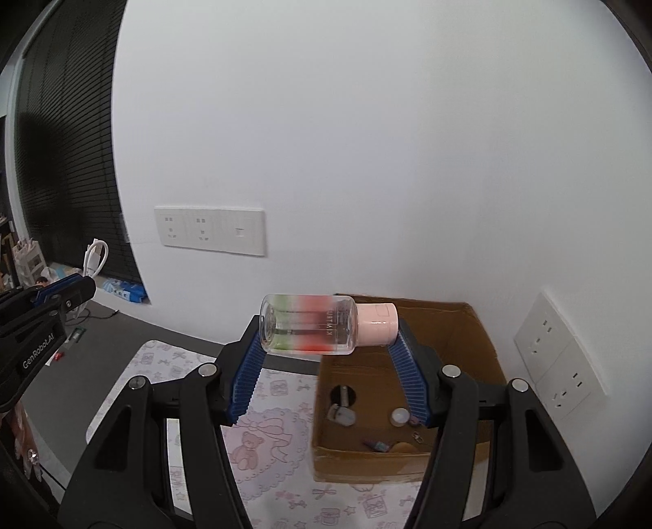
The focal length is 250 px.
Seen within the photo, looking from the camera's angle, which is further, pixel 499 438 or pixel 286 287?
pixel 286 287

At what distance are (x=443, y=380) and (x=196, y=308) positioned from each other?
1.967ft

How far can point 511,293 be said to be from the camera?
0.416 metres

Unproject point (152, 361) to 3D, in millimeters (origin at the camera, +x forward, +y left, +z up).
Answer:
(500, 461, -273)

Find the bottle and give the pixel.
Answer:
(322, 328)

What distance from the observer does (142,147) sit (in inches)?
14.20

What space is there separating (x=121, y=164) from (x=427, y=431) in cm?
84.7

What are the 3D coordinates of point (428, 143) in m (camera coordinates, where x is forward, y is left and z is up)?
(0.319, -0.148, 0.167)

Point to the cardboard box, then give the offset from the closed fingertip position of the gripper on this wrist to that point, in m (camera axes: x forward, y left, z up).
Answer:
[477,326], offset (0.253, -0.268, -0.087)

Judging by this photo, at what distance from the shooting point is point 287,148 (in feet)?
1.146

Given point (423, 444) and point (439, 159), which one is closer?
point (439, 159)

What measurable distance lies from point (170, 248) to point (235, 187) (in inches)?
8.82

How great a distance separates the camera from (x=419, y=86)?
277mm

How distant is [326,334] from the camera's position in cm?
10.4

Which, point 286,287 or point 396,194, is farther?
point 286,287

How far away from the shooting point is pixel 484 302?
0.435m

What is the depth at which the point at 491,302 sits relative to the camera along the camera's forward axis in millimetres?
433

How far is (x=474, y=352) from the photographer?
1.226 feet

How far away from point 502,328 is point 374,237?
1.178 feet
